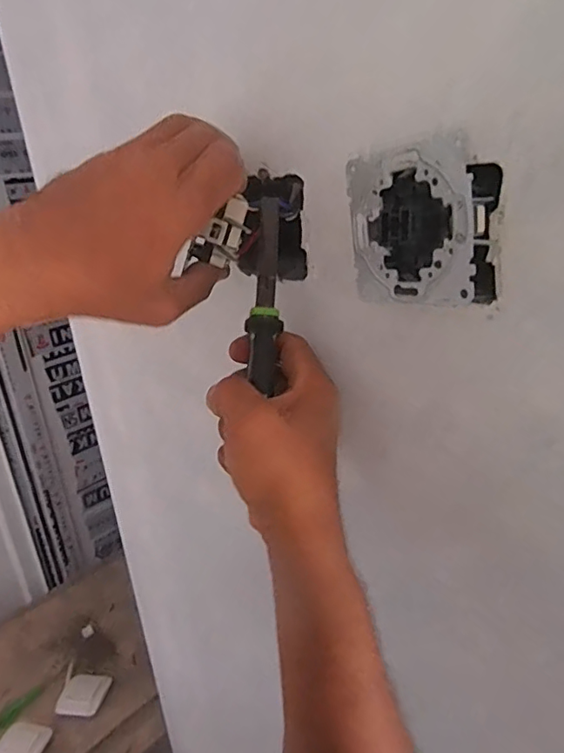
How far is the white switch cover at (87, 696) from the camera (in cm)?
98.4
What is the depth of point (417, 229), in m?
0.24
